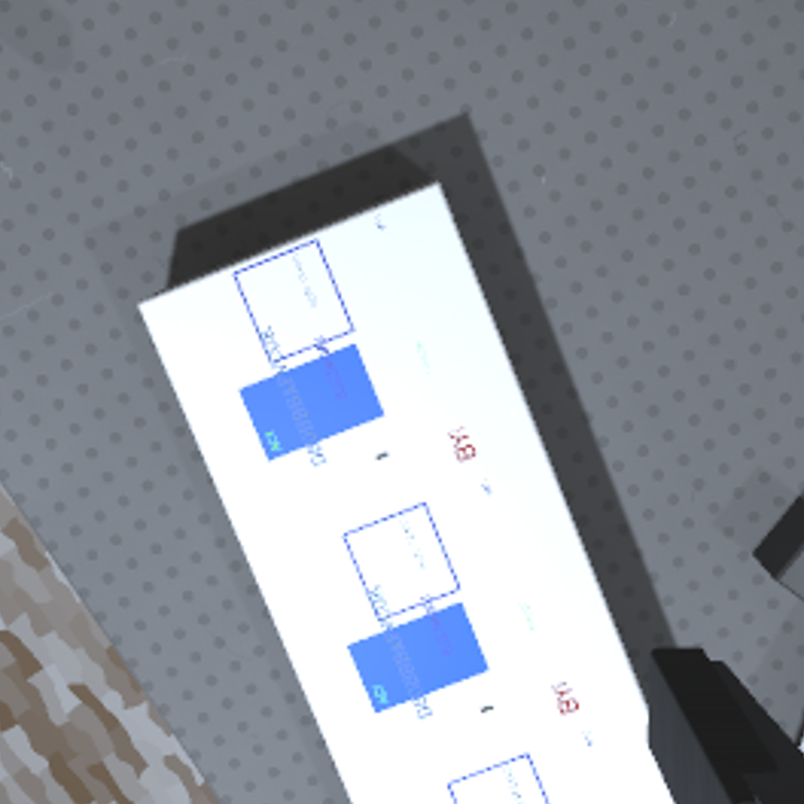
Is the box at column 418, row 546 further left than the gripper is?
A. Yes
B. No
B
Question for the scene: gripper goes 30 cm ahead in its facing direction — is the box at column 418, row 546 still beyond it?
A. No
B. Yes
A
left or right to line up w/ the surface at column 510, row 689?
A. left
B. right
B
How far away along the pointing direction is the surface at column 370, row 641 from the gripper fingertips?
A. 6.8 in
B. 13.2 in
A
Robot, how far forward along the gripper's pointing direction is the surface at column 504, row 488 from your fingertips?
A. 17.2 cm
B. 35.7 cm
A
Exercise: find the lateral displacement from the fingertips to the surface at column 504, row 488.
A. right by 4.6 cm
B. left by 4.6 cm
A
